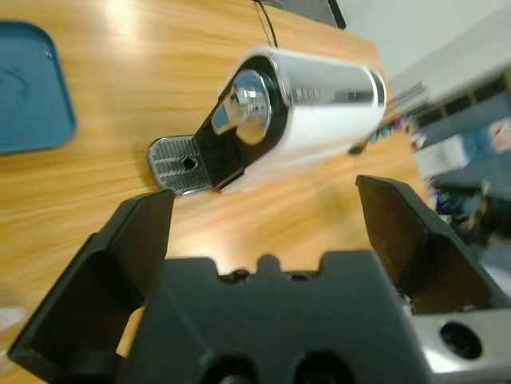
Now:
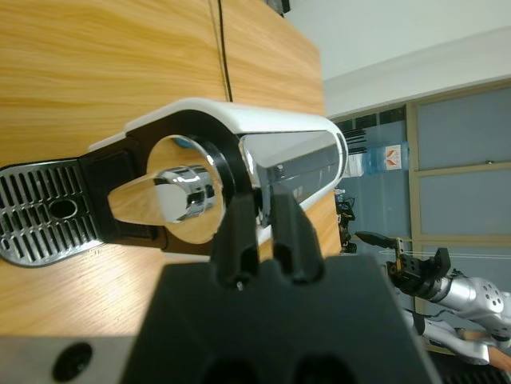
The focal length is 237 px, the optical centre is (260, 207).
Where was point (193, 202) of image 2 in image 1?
[255, 103]
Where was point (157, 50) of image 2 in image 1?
hidden
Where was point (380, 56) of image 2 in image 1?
[454, 33]
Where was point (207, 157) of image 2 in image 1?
[260, 77]
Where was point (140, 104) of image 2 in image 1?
hidden
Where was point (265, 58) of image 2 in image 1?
hidden
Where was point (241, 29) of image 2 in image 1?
[293, 43]
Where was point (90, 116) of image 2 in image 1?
[199, 115]
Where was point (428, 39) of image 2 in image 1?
[502, 2]
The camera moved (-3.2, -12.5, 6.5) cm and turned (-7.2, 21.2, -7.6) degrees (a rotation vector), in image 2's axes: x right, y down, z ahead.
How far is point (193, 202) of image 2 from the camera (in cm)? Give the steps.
Match in image 1: (255, 103)
Lens distortion: small
Without the rotation = (255, 103) rotated by (7.2, -21.2, 7.6) degrees = (177, 50)
Parallax in y = 50 - 202 = -152 px
Pixels from centre = 50 - 207 = -157 px
Depth = (focal length × move down - pixels from centre × move ahead) / parallax = (237 × (-12.5) - (-157) × 6.5) / (-152) = (-2962.5 - (-1020.5)) / (-152) = -1942 / (-152) = 12.8 cm
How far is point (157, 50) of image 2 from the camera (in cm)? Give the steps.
Match in image 1: hidden, so can't triangulate
Depth by eye ≈ 31.9 cm
